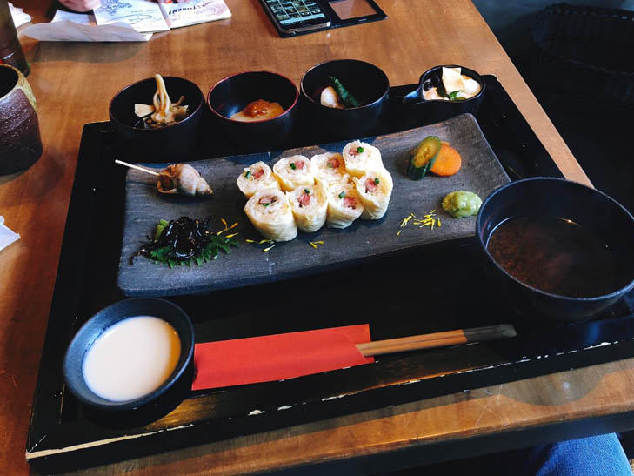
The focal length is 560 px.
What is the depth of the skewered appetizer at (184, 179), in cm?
48.2
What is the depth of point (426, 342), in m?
0.39
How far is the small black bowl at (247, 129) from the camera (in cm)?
55.5
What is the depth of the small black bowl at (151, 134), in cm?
52.5
